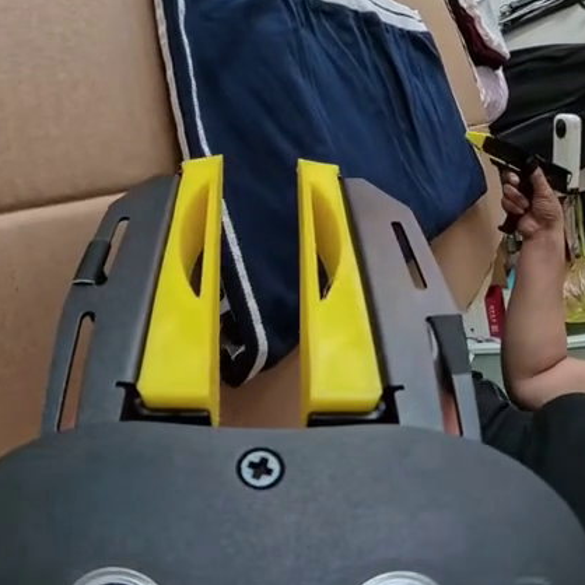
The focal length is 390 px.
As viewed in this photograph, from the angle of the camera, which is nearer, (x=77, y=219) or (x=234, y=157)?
(x=77, y=219)

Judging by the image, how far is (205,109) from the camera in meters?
0.238

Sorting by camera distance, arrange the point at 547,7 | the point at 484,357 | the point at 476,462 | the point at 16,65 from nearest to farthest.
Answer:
the point at 476,462
the point at 16,65
the point at 547,7
the point at 484,357

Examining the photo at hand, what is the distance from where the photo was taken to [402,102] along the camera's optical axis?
45.2 centimetres

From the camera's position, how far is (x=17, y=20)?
14.9 cm

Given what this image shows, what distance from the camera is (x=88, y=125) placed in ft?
0.631

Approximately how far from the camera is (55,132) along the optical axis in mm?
178

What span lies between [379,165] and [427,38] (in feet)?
1.330

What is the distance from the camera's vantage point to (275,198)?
273mm

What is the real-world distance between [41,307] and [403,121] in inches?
17.54

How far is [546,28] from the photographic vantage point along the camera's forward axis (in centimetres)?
188.3

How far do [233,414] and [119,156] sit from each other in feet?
0.616

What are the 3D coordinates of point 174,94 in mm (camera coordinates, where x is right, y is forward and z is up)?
(-77, 224, 126)

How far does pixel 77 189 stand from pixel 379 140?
0.327 meters

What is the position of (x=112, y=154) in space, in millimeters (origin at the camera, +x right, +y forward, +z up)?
(-107, 205, 77)

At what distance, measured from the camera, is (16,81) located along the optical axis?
156mm

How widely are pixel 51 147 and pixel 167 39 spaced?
0.365 ft

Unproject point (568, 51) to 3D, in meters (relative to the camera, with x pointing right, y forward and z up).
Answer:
(1.780, 1.778, 1.306)

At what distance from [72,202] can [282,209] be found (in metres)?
0.144

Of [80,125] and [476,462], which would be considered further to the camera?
[80,125]

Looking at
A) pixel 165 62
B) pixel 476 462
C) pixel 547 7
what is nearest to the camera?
pixel 476 462

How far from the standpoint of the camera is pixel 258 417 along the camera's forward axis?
291 millimetres

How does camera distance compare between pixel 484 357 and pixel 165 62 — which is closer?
pixel 165 62
